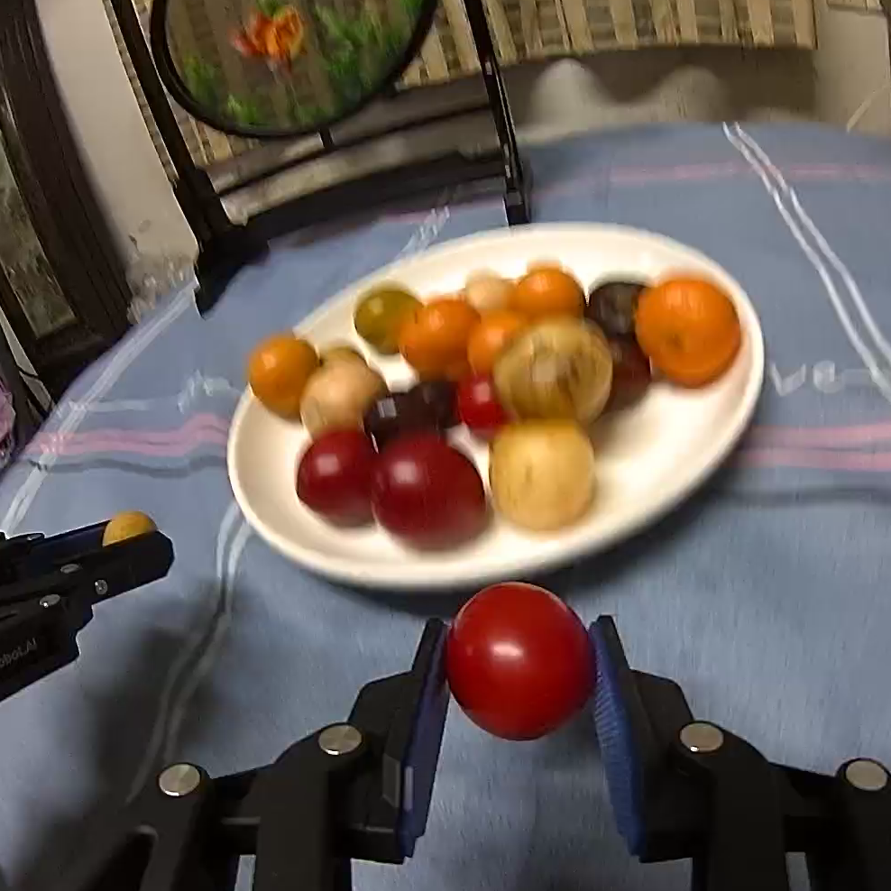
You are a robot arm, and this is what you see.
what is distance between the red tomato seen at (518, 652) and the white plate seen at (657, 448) roughly 13.6cm
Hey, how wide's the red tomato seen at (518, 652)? roughly 3.1cm
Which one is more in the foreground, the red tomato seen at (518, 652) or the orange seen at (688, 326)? the red tomato
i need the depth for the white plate roughly 21.8cm
